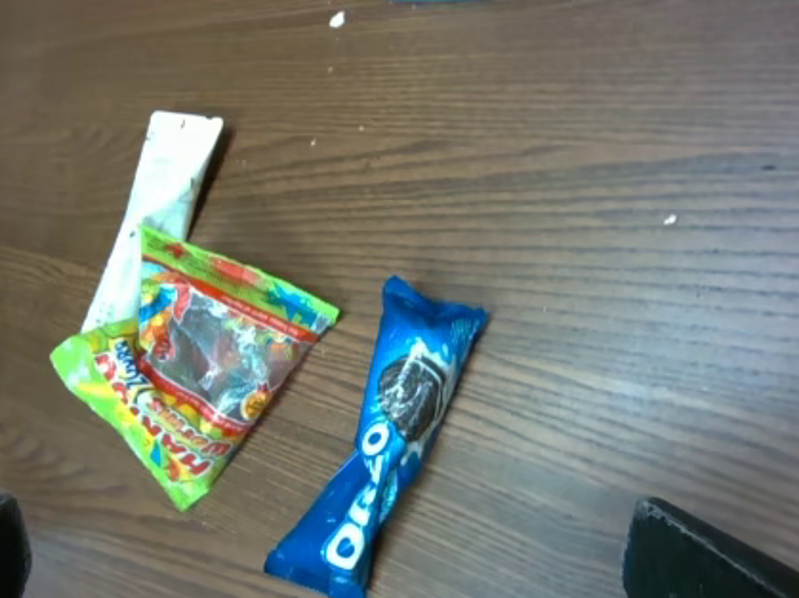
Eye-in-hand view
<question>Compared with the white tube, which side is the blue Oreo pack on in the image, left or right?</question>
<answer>right</answer>
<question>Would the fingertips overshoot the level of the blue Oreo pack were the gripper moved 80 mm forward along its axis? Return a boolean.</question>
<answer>false</answer>
